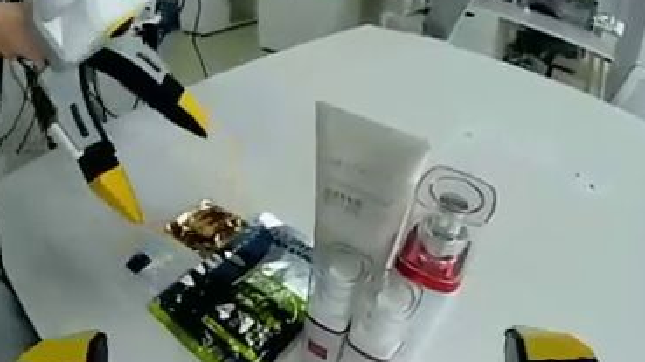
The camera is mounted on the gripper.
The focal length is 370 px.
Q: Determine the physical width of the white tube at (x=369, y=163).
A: 5.1 centimetres.
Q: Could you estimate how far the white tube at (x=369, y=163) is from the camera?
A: 17.5 centimetres.
